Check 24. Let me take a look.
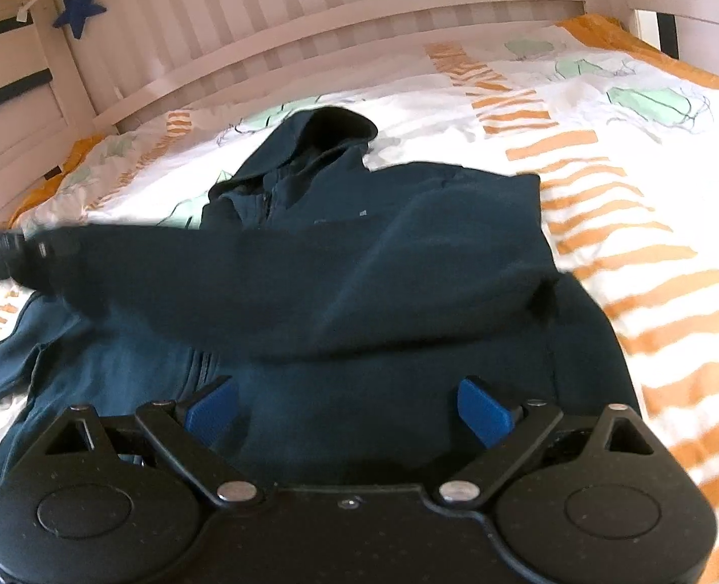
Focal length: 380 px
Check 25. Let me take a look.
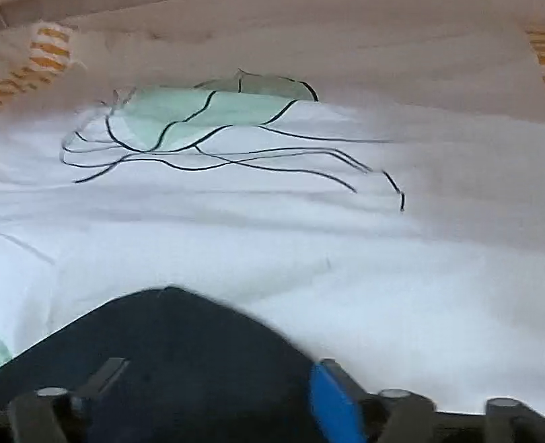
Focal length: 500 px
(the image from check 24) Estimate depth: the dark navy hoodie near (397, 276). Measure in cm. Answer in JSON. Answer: {"result_cm": 18.4}
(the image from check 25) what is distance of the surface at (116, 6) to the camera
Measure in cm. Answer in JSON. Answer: {"result_cm": 84.2}
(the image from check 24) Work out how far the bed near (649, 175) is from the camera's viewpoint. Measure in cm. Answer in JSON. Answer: {"result_cm": 22.7}
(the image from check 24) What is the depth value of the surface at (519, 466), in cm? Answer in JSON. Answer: {"result_cm": 6.2}
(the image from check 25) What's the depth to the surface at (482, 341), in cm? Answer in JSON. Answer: {"result_cm": 20.4}
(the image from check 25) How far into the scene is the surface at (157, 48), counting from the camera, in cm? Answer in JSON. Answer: {"result_cm": 70.9}
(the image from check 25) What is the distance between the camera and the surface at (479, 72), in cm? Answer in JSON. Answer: {"result_cm": 48.4}
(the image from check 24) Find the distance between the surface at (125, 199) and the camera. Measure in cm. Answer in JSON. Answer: {"result_cm": 62.7}
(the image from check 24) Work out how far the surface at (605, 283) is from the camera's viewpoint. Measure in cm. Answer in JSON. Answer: {"result_cm": 17.2}
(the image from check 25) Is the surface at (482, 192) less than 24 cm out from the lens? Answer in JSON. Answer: {"result": false}
